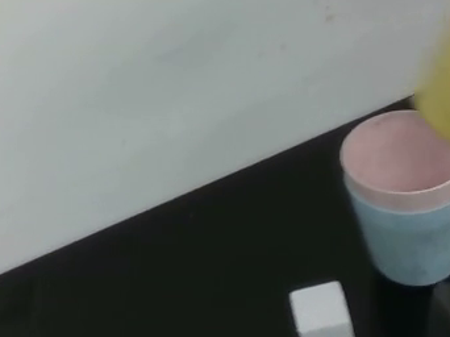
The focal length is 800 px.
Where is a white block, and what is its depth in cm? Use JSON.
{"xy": [319, 307], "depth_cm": 53.9}
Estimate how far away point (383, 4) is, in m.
0.672
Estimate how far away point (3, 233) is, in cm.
66.8
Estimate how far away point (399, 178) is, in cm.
55.8
